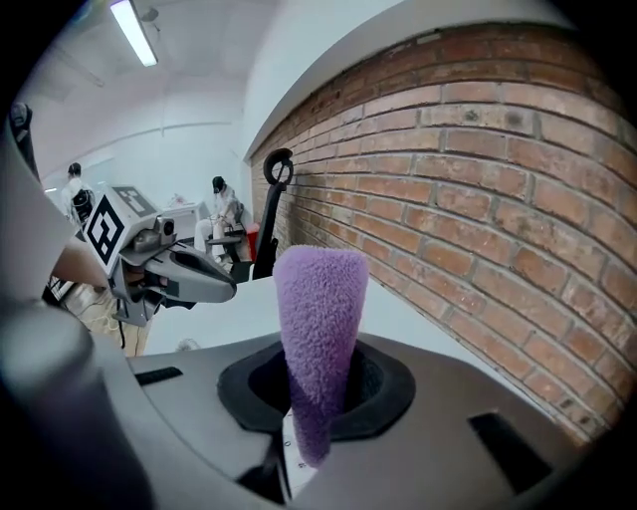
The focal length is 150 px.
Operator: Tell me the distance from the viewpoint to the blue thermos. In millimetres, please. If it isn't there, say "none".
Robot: none
